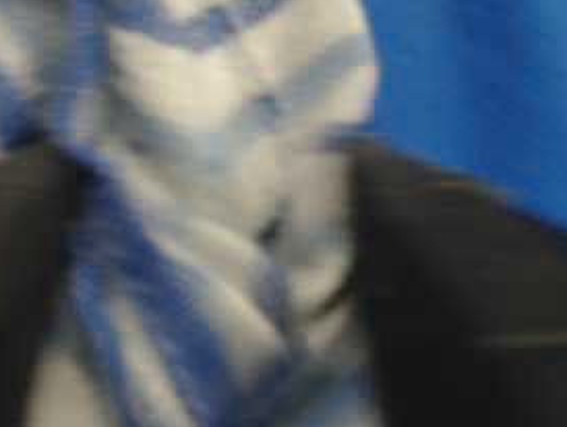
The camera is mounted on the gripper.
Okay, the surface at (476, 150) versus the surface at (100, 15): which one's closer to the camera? I'd say the surface at (100, 15).
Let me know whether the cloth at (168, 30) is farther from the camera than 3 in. Yes.
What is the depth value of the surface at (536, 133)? 7.0 in from the camera.
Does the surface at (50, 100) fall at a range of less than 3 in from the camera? No.
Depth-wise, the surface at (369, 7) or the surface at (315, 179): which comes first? The surface at (315, 179) is closer to the camera.
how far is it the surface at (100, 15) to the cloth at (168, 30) The distance is about 0.3 in.
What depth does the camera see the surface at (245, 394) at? Depth: 5.7 in.
